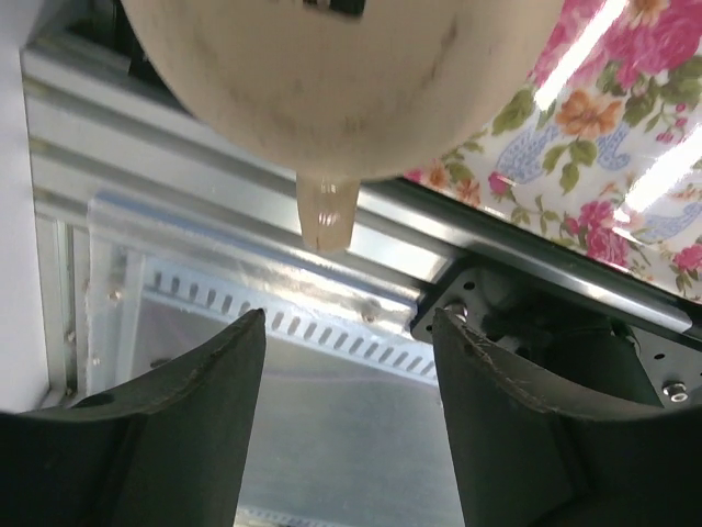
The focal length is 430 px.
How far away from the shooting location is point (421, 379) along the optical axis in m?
0.31

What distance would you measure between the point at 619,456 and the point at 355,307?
0.708 ft

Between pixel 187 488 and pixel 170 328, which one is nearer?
pixel 187 488

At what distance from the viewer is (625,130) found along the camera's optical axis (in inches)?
6.91

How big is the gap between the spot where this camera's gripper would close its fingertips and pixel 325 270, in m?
0.10

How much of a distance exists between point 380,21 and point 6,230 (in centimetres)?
22.6

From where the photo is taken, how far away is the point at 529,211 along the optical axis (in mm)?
197

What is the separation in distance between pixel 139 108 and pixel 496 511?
0.645 ft

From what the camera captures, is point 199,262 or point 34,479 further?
point 199,262

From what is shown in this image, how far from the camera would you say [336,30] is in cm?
7.3

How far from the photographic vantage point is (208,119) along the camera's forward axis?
0.09m

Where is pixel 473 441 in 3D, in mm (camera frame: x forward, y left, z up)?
(99, -27, -40)

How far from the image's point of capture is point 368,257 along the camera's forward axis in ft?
0.77

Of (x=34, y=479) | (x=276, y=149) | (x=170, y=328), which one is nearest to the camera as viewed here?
(x=34, y=479)

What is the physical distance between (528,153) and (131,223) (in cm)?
20.1

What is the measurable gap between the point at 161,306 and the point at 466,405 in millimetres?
227

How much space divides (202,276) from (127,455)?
20.3 cm

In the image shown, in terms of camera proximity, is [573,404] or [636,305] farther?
[636,305]

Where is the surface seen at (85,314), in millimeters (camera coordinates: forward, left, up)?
(286, 182, -32)

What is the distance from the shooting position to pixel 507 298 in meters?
0.25

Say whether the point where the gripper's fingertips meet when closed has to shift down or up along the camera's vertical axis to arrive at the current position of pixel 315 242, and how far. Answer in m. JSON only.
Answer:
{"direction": "up", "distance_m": 0.026}

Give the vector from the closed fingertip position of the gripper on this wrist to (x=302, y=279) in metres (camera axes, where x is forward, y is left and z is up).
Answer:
(0.100, 0.029, 0.010)

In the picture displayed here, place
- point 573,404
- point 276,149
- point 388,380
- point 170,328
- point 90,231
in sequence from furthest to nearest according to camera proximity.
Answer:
point 388,380, point 170,328, point 90,231, point 276,149, point 573,404

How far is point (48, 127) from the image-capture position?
0.19m

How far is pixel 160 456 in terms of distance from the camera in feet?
0.23

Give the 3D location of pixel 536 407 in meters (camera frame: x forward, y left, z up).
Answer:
(0.067, -0.029, -0.022)

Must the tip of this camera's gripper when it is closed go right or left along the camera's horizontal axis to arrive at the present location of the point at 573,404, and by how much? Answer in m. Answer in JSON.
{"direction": "right", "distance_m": 0.037}
